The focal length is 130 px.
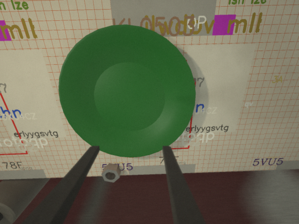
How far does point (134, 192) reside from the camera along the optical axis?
61.1 cm

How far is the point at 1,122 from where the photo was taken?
23.5 centimetres

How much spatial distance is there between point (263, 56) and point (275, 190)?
28.47 inches

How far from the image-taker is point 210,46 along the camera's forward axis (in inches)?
7.78

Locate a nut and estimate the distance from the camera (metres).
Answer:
(111,175), 0.277 metres

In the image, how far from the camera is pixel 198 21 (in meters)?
0.186

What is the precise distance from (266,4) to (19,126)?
441 mm

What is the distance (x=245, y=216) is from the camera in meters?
0.506

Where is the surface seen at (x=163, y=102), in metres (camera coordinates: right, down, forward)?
(0.025, -0.016, 0.224)

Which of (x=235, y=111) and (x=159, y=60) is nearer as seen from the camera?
(x=159, y=60)

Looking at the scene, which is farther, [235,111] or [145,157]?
[145,157]

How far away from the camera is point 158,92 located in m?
0.218

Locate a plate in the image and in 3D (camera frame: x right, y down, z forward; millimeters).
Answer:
(127, 91), at (-37, -35, 216)

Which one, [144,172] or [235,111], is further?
[144,172]

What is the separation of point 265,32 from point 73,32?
0.282 m

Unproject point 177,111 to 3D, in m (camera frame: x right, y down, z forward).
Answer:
(0.047, 0.000, 0.221)

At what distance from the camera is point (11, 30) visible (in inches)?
7.30

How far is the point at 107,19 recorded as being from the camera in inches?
7.20

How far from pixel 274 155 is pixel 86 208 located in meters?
0.672
